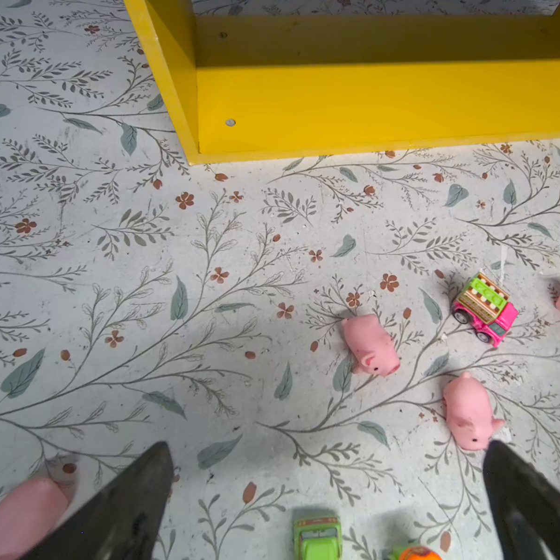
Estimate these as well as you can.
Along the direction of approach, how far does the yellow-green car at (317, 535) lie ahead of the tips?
Approx. 4.1 centimetres.
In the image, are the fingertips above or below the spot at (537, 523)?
Above.
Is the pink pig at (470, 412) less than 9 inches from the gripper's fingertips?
Yes.
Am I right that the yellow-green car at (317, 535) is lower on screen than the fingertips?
Yes.
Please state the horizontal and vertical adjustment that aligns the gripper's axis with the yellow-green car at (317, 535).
0.5 centimetres to the left, 12.0 centimetres down.
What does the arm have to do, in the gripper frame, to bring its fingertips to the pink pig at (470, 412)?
10.1 centimetres to the right, 8.6 centimetres down, 9.3 centimetres forward.
